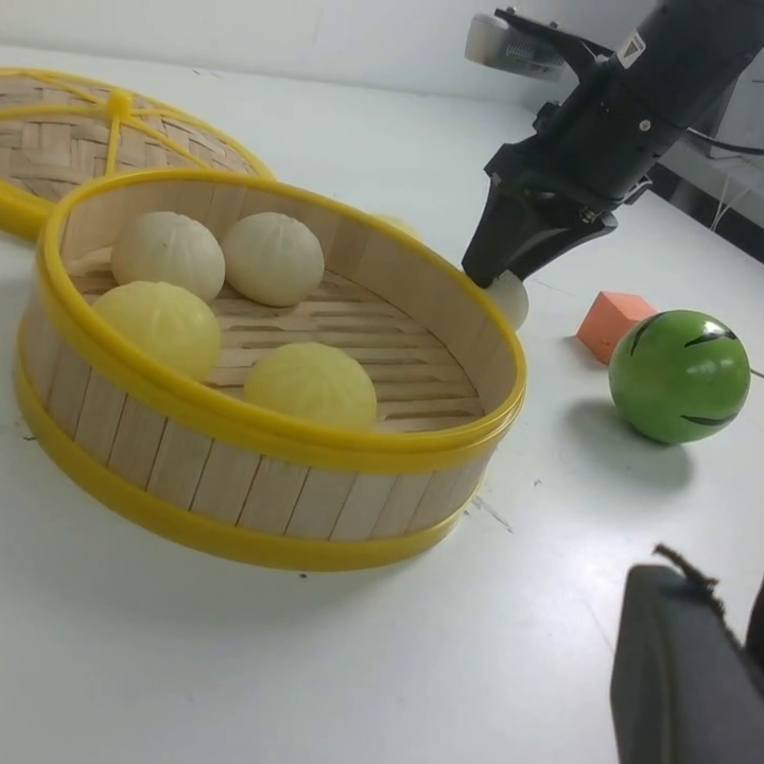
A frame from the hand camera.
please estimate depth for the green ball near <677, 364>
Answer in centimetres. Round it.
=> 52 centimetres
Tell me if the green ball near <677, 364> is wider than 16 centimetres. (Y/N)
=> N
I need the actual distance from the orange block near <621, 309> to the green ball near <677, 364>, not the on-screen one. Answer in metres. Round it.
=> 0.10 metres
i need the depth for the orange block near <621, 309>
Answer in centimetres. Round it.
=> 61 centimetres
